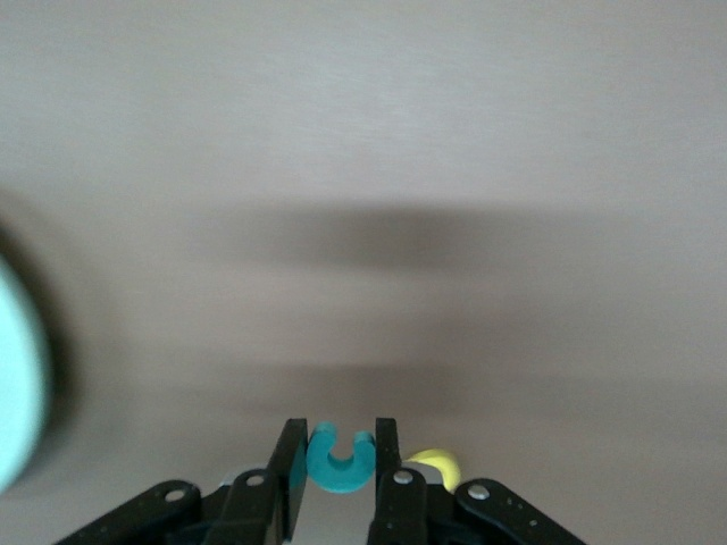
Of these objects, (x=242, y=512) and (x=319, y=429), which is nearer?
(x=242, y=512)

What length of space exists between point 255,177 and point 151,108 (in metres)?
0.058

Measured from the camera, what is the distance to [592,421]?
9.22 inches

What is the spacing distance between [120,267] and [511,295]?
201mm

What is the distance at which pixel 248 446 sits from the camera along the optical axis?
0.250 m

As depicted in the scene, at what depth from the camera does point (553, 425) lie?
0.236m

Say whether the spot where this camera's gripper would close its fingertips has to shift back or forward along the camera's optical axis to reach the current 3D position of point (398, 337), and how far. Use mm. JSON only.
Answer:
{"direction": "forward", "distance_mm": 64}

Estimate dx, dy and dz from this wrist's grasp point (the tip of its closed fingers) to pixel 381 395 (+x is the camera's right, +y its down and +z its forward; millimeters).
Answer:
(18, 1, 73)

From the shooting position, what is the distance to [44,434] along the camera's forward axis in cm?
25.4

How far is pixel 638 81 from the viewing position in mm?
193

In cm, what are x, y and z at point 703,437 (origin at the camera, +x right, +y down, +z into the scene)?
(18.0, 8.6, 23.3)

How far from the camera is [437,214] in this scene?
0.695 feet

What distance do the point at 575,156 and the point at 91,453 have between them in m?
0.308

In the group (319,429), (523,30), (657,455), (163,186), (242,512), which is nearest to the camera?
(242,512)

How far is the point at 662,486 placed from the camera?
0.792 feet

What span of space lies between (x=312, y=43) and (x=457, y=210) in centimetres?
10.0

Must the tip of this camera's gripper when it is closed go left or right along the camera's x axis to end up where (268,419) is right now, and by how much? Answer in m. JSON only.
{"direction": "left", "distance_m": 0.044}

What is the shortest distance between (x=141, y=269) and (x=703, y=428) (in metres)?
0.307

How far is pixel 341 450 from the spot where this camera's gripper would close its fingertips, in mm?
88

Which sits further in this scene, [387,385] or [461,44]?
[387,385]

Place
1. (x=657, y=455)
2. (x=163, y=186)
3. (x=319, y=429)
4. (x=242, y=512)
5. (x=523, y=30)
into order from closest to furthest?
(x=242, y=512) < (x=319, y=429) < (x=523, y=30) < (x=163, y=186) < (x=657, y=455)

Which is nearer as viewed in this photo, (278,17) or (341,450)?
(278,17)

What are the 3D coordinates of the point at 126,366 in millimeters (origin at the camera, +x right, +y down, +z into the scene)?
(-132, 49, 241)

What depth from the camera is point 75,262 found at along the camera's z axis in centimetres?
22.8

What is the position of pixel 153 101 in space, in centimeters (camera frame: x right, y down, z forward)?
(-10.1, -8.3, 20.6)

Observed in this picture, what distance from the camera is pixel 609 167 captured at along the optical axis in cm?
20.2

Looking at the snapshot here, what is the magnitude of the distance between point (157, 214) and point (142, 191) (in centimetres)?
1.3
